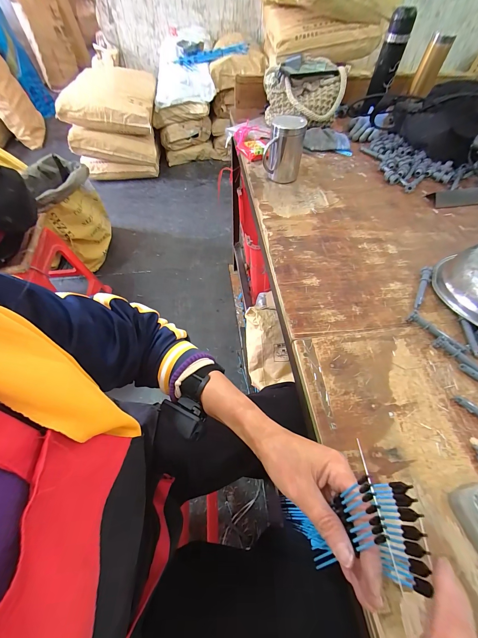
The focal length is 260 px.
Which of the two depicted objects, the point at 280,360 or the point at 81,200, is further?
the point at 81,200

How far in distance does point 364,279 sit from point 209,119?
8.489 feet

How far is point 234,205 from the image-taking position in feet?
4.117

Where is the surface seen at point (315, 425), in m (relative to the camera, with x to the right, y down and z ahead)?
(0.100, 0.139, 0.340)

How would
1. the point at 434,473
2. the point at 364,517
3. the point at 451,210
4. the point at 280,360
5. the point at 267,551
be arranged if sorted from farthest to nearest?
the point at 280,360
the point at 451,210
the point at 267,551
the point at 434,473
the point at 364,517

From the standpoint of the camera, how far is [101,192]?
2.188m

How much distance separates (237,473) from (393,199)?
69.3 centimetres

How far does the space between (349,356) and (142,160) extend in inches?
97.91

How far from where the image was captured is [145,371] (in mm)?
374

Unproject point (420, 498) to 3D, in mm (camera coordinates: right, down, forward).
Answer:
(210, 208, 302)

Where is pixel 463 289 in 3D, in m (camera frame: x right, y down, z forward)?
(0.372, -0.049, 0.433)

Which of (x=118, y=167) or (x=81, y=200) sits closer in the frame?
(x=81, y=200)

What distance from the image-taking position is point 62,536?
0.589ft

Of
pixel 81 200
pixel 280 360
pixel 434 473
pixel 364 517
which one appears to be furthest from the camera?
pixel 81 200

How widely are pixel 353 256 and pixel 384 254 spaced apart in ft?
0.217

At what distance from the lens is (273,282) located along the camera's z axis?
1.592 ft

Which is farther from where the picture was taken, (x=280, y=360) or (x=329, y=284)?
(x=280, y=360)

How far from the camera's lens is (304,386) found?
0.372 meters

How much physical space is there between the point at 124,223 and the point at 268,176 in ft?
5.302

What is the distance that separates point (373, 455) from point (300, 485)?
5.53 inches

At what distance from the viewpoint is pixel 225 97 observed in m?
2.143

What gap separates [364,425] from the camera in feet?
1.119

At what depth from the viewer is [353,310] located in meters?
0.446
